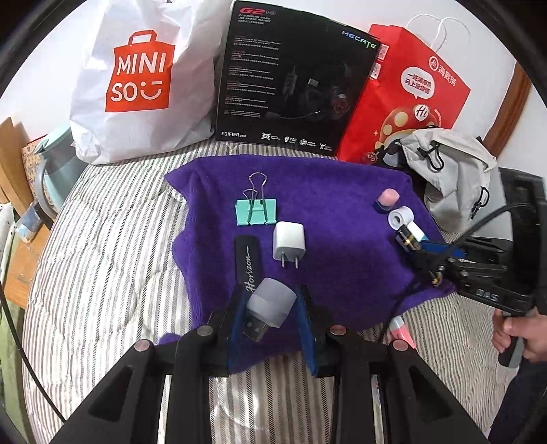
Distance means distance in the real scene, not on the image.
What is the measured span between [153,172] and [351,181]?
11.31 inches

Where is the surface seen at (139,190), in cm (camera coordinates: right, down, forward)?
(-16.8, -6.0, 22.9)

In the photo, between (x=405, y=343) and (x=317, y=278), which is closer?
(x=405, y=343)

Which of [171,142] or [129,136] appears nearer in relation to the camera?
[129,136]

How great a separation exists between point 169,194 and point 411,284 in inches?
12.70

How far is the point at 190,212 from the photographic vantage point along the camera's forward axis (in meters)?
0.180

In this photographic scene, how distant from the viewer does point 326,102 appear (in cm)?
26.4

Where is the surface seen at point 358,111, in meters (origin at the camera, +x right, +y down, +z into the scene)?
(0.141, -0.201, 0.272)

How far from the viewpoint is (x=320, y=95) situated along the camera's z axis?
10.00 inches

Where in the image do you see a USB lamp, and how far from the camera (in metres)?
(270, 307), 0.106 metres

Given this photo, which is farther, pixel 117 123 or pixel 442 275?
pixel 117 123

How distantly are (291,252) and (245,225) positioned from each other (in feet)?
0.194

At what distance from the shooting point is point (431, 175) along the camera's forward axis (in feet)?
0.829

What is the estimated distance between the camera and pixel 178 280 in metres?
0.179

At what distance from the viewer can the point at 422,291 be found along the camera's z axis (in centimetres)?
20.8

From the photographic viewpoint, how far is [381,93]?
230mm

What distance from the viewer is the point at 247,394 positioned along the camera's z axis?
0.133m

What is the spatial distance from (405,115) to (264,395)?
415mm
